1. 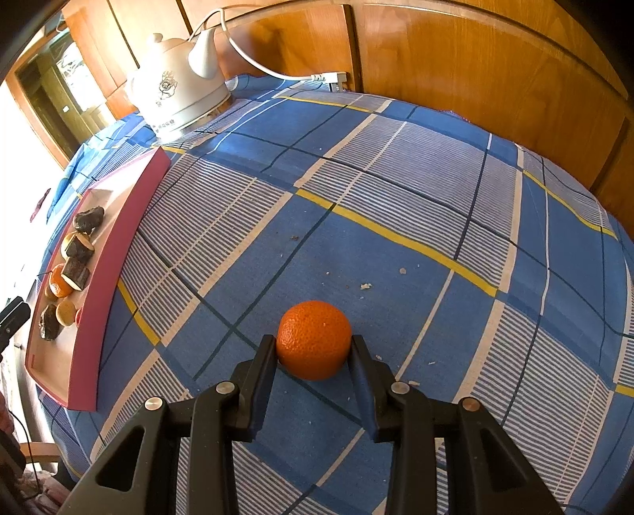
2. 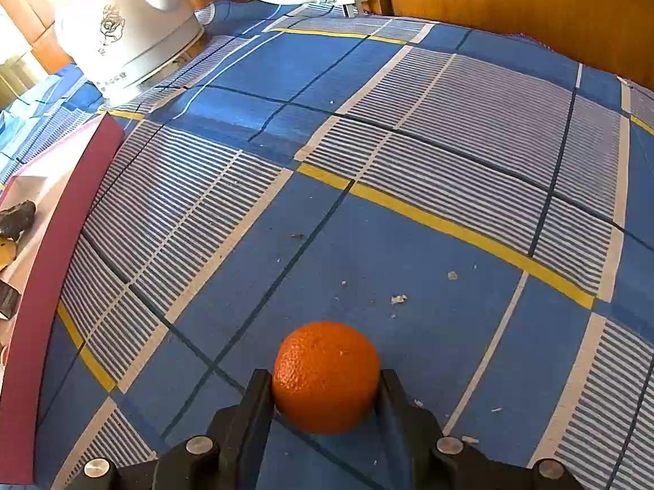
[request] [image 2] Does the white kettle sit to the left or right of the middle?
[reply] Left
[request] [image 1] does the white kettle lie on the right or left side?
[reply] Left
